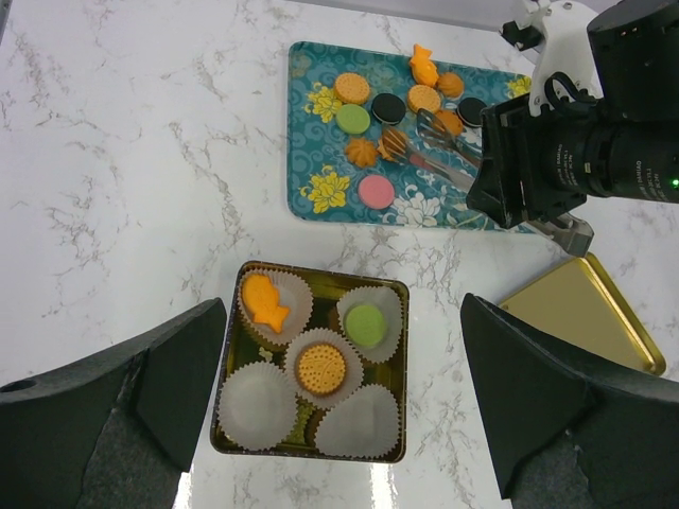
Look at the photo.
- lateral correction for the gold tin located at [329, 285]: left
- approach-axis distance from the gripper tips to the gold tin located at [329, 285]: 7 inches
